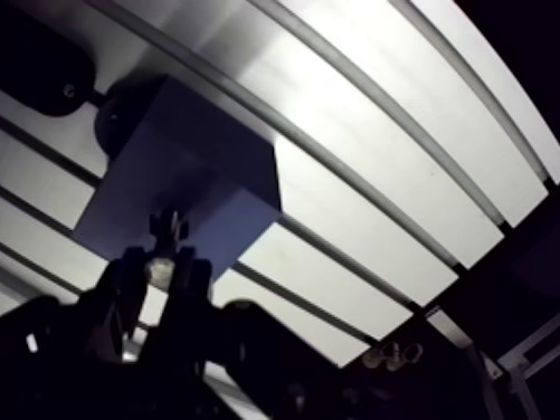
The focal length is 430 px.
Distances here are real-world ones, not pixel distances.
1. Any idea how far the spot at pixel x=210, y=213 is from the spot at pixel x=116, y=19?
It's about 12.3cm.
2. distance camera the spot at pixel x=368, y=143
25.5cm.
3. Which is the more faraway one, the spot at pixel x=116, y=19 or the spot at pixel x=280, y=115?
Probably the spot at pixel x=280, y=115.
